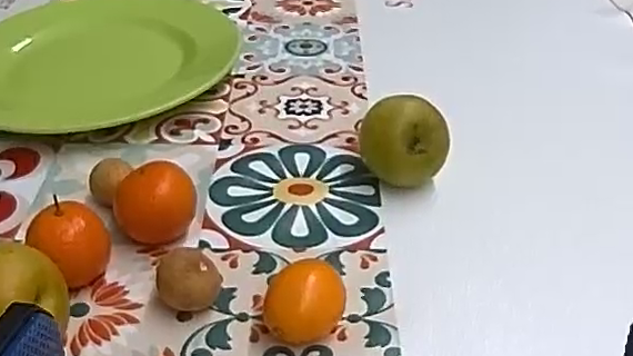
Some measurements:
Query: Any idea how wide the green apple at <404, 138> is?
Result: Probably around 1.9 inches.
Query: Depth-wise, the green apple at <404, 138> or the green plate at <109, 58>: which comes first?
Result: It's the green apple.
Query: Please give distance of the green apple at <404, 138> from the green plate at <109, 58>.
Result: Somewhere around 9.9 inches.
